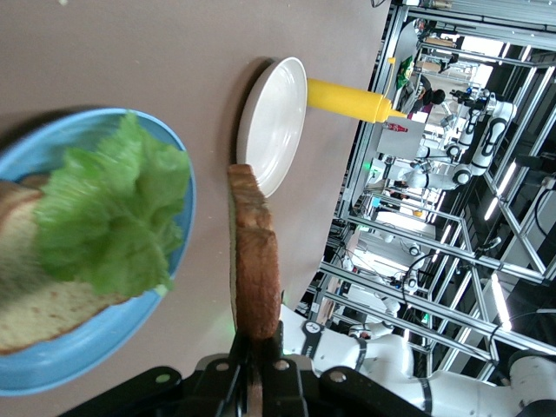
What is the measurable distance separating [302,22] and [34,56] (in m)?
0.420

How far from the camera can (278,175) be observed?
57.5 centimetres

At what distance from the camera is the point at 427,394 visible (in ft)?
2.782

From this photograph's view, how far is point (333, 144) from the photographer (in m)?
1.063

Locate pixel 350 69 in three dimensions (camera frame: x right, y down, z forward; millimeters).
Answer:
(196, -399, 942)

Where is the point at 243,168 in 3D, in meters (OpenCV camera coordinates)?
(-0.020, -0.023, 0.180)

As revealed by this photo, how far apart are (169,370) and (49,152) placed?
0.152 meters

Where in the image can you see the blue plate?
(182, 248)

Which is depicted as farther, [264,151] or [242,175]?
[264,151]

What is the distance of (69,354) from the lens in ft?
0.843

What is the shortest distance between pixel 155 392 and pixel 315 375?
0.053 meters

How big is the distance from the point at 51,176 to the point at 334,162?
1.050 meters

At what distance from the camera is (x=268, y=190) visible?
1.806ft

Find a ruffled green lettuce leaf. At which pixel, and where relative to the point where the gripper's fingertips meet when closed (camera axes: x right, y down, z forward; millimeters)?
[112,211], offset (-98, -63, 50)

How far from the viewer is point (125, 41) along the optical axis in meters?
0.234

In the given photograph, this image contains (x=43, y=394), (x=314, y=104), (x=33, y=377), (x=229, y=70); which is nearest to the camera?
(x=33, y=377)

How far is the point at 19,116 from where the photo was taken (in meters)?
0.186

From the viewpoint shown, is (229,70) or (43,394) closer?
(43,394)

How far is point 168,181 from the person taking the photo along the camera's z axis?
247mm
